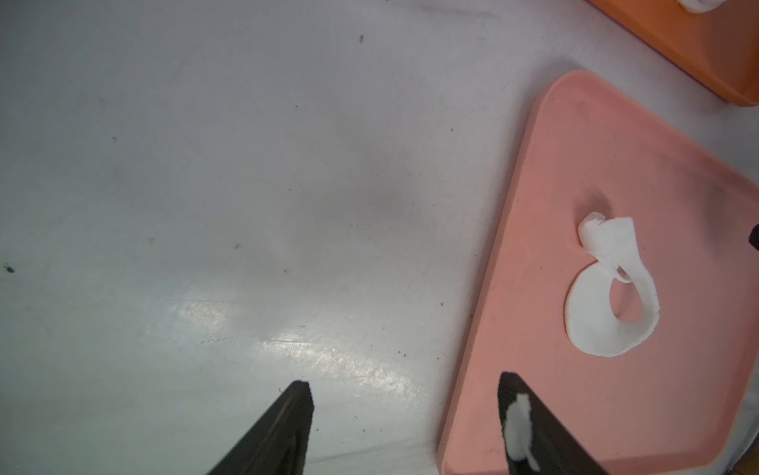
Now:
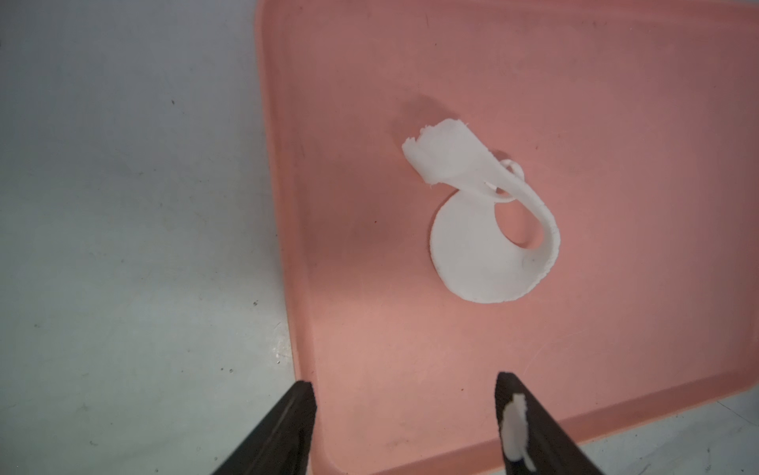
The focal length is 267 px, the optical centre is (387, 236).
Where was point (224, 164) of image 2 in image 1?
[465, 188]
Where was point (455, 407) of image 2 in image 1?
hidden
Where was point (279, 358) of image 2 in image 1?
[440, 355]
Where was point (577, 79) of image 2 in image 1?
[677, 209]
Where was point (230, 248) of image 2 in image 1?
[444, 255]
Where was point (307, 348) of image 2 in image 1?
[463, 353]
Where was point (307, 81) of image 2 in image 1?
[539, 150]
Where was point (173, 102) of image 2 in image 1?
[453, 130]
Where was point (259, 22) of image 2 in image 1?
[527, 98]
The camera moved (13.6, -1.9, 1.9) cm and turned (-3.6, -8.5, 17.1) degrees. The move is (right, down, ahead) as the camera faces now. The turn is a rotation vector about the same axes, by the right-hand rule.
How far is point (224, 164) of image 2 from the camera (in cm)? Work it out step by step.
In image 1: (465, 188)
Lens distortion: small
Corrected for the turn = (465, 188) rotated by (3.6, 8.5, -17.1) degrees = (489, 139)
Shift in x = 489 - 224 = 265 px
Pixels from centre = 489 - 387 = 102 px
Depth = (focal length · move right - pixels from centre · move ahead) / shift = (267 · 13.6 - 102 · 1.9) / 265 = (3631.2 - 193.8) / 265 = 3437.4 / 265 = 13.0 cm
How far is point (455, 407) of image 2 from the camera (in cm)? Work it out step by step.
In image 1: hidden, so can't triangulate
Estimated depth ≈ 17.2 cm
